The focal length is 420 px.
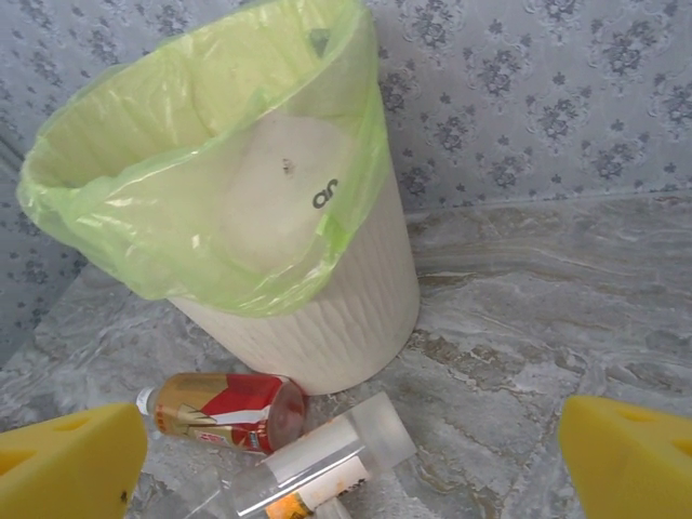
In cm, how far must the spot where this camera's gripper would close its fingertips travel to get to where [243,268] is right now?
16.5

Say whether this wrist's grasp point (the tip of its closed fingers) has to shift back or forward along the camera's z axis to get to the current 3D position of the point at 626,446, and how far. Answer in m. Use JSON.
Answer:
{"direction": "back", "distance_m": 0.021}

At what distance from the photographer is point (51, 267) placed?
2.560ft

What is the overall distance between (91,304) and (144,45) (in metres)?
0.411

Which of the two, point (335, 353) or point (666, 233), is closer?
point (335, 353)

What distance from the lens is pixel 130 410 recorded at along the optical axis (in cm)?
9.0

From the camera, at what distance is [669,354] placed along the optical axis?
0.358m

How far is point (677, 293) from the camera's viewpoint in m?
0.390

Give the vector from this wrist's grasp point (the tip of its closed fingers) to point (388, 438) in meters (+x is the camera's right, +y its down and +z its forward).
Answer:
(0.033, 0.110, 0.250)

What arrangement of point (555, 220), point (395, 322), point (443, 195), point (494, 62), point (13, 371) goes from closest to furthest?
point (395, 322), point (494, 62), point (555, 220), point (443, 195), point (13, 371)

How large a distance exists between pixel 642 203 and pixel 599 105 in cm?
12.4

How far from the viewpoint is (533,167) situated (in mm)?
513

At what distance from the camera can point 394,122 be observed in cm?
51.3

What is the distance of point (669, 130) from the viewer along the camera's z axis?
44.1 centimetres

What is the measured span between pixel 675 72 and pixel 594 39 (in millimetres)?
86

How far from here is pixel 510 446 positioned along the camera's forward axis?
0.350 metres

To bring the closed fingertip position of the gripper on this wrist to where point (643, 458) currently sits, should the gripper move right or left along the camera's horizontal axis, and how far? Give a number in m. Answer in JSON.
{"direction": "right", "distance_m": 0.047}

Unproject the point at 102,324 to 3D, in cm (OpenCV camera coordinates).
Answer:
(-37.2, 9.9, 63.6)

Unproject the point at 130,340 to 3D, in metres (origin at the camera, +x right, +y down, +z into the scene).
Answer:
(-0.306, 0.113, 0.592)

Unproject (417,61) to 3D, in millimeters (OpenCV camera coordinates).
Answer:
(76, -213, 451)

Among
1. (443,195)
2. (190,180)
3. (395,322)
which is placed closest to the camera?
(190,180)

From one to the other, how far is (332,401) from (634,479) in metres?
0.378

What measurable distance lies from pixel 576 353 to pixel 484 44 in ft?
1.026

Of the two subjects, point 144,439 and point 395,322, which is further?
point 395,322

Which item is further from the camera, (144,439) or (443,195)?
(443,195)

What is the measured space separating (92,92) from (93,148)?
2.16 inches

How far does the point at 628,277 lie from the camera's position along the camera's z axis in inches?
16.43
